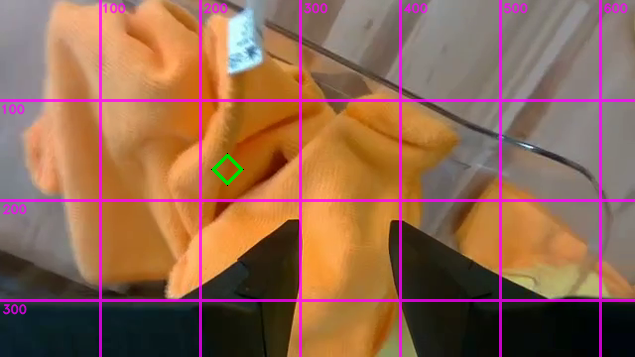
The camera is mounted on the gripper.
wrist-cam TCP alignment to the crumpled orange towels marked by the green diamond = Left: 5.3 cm, then up: 1.0 cm.
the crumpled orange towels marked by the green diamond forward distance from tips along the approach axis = 4.5 cm.
